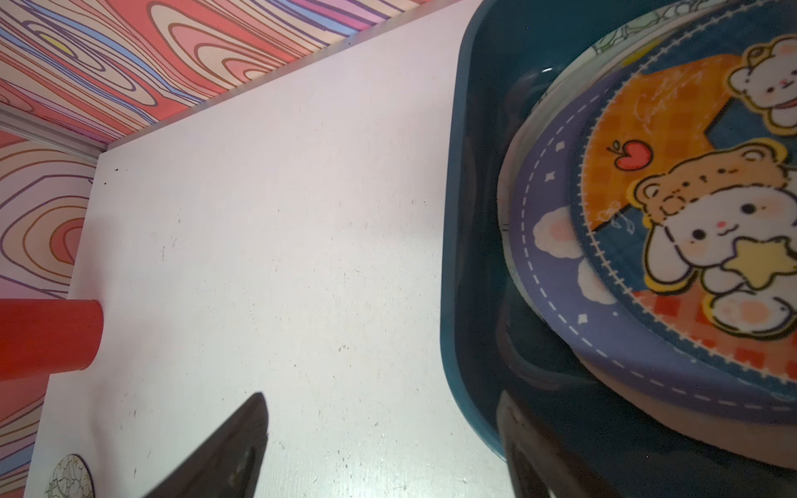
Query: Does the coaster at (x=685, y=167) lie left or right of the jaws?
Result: Right
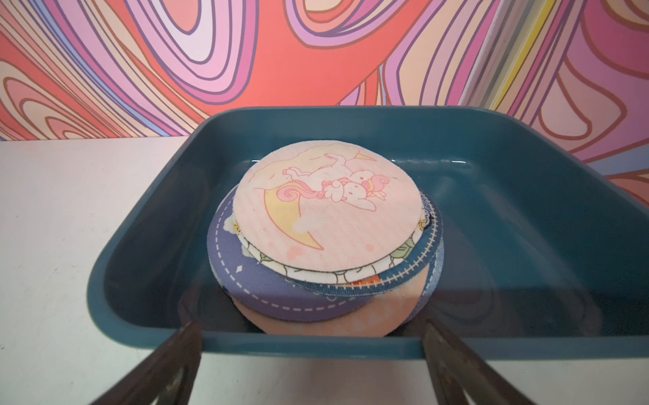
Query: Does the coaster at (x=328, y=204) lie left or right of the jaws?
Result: Right
